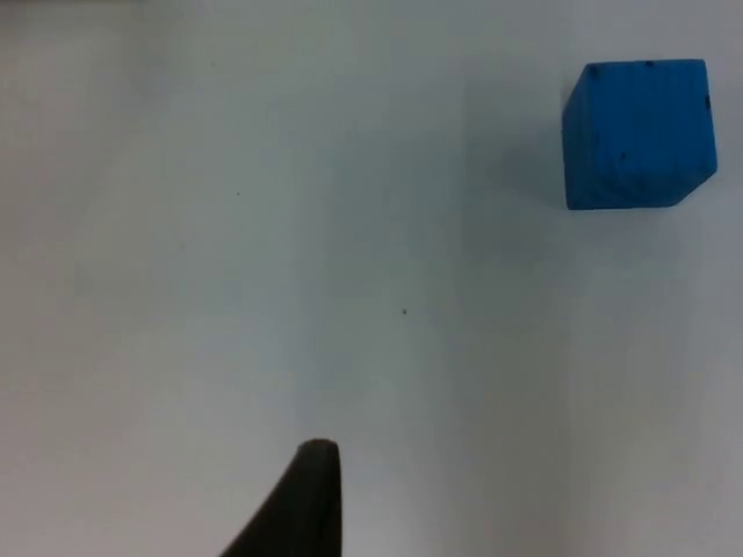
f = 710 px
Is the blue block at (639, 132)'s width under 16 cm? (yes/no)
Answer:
yes
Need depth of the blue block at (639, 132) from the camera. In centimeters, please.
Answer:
28.9
